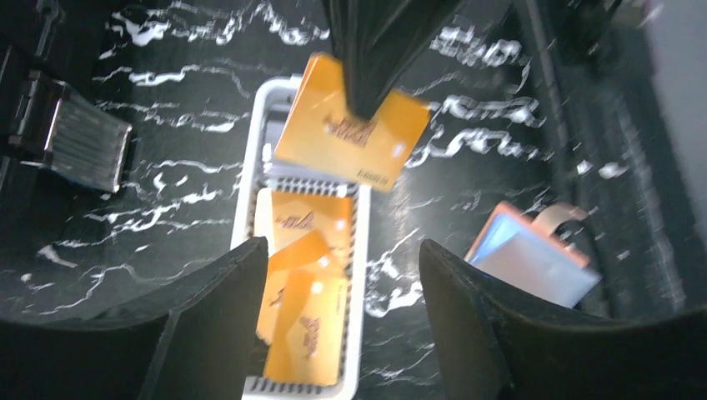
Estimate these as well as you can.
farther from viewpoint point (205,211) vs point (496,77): Point (496,77).
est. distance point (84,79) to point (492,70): 16.3 inches.
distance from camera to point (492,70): 15.7 inches.
